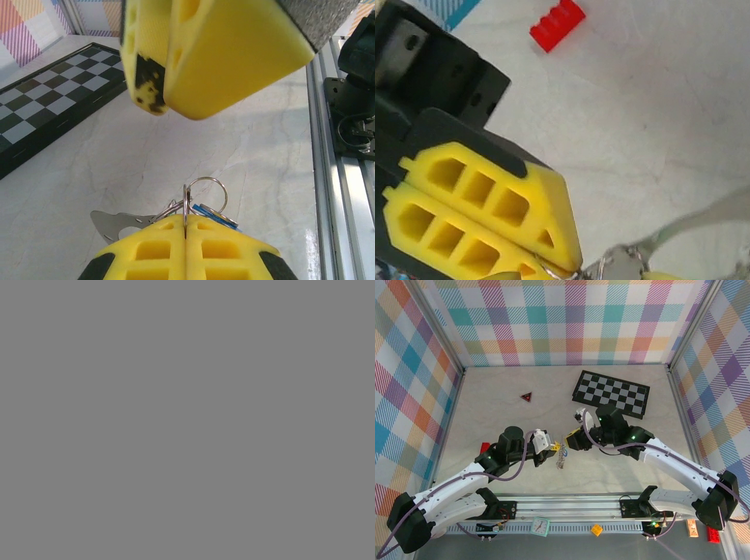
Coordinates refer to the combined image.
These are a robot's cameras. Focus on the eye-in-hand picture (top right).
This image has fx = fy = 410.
Taking its longest dimension, the red brick at (557,25) measures about 6.3 cm.
Edge to edge, the red brick at (557,25) spans 3.4 cm.
From the viewpoint of this photo, the red brick at (557,25) is 47.3 cm away.
